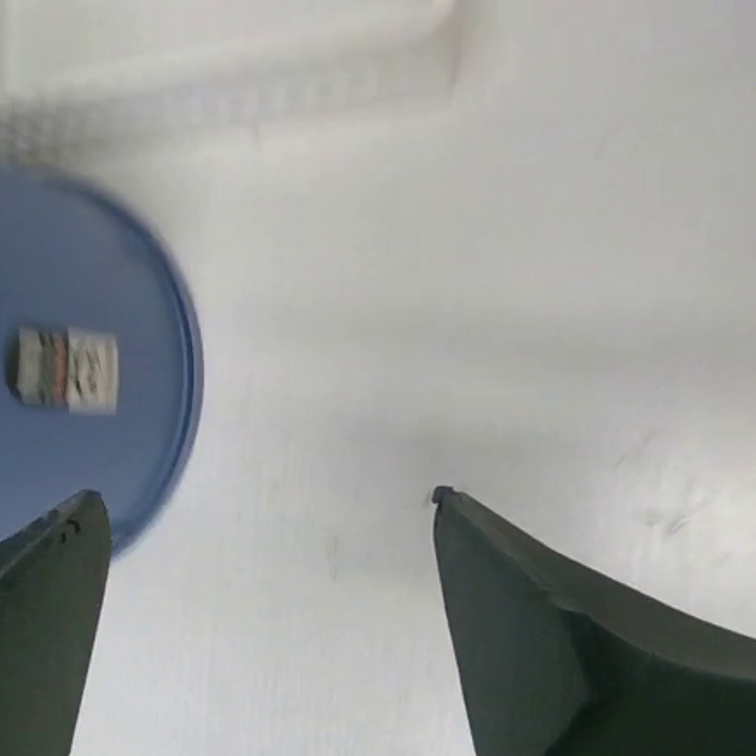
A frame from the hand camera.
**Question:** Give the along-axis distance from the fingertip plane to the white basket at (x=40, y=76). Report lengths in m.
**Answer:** Estimated 0.350m.

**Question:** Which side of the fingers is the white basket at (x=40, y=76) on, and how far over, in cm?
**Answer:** Roughly 14.2cm to the left for the white basket at (x=40, y=76).

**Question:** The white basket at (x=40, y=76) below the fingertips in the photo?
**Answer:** No.

